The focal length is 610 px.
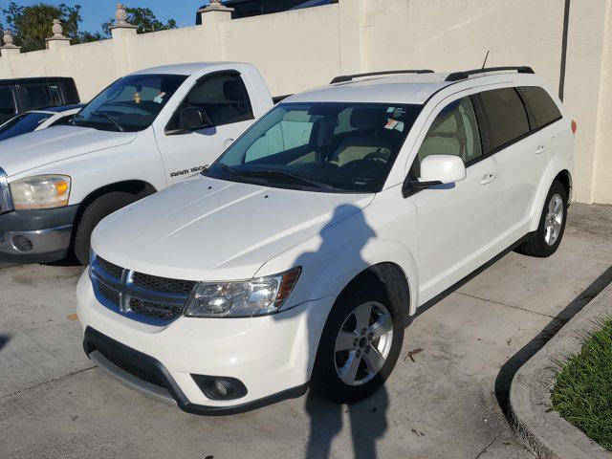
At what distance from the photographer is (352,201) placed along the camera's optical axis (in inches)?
139

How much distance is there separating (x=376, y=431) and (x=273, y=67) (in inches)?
368

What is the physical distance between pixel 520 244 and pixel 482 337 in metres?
1.37

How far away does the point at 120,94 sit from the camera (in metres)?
6.58

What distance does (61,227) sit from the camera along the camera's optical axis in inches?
209

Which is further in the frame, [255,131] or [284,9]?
[284,9]

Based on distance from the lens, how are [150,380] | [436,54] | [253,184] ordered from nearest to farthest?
[150,380]
[253,184]
[436,54]

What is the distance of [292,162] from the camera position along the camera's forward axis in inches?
168

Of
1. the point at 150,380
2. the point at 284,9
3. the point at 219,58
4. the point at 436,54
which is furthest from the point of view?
the point at 284,9

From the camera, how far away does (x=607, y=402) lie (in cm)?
329

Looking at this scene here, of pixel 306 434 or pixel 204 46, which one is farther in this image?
pixel 204 46

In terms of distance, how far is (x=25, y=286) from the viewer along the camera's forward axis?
228 inches

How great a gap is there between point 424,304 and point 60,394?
240cm

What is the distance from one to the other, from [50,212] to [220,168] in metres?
1.76

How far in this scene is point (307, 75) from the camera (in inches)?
437

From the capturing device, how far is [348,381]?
3.47m

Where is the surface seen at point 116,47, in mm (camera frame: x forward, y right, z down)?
(16234, -5036, -4833)

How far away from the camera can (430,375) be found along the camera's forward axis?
154 inches

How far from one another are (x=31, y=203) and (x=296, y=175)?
2.60 metres

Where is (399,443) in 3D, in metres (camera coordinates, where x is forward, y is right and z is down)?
(3.26, 0.50, 1.14)

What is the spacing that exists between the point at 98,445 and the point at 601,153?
682 cm

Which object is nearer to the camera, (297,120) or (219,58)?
(297,120)

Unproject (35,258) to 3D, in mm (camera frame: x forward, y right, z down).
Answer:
(5328, -2352, 254)
